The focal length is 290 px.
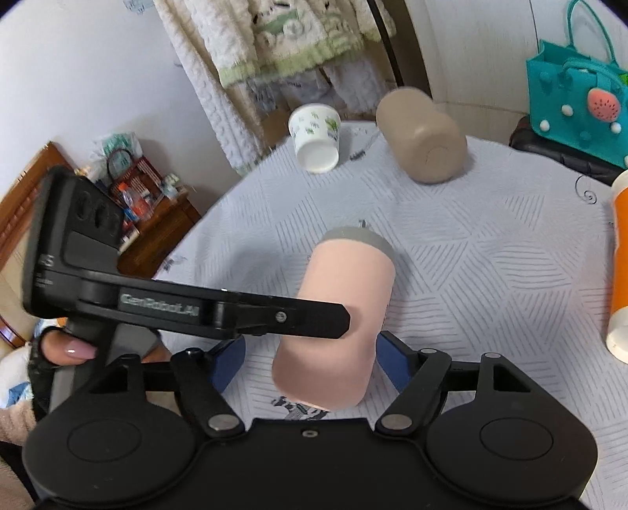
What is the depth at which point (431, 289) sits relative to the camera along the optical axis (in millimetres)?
207

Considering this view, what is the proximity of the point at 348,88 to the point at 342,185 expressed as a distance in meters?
0.746

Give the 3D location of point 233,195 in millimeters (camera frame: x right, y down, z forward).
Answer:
(-112, -111, 404)

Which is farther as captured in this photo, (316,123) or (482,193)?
(316,123)

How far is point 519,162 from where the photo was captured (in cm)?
24.1

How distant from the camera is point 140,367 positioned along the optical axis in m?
0.075

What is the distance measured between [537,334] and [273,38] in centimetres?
73.1

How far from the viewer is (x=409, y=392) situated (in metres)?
0.069

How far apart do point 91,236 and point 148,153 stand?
1299 mm

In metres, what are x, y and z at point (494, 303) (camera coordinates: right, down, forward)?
(0.133, 0.023, 0.179)

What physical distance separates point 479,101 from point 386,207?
0.695 metres

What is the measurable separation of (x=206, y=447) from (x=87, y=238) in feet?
0.496

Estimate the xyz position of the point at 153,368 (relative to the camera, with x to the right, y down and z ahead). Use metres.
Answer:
(-0.053, 0.033, 0.085)

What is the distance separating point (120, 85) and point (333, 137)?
49.34 inches

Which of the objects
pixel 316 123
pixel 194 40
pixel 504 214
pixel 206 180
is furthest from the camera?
pixel 206 180

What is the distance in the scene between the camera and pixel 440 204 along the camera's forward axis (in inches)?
9.91

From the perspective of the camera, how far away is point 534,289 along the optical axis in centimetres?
16.9

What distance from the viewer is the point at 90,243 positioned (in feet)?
0.457

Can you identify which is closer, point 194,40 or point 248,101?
point 194,40

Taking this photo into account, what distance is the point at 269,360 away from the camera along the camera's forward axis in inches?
8.81

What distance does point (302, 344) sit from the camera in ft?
0.471

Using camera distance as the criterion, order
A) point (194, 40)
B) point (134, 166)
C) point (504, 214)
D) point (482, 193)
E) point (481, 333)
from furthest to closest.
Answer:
point (134, 166), point (194, 40), point (482, 193), point (504, 214), point (481, 333)

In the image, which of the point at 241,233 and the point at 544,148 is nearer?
the point at 241,233
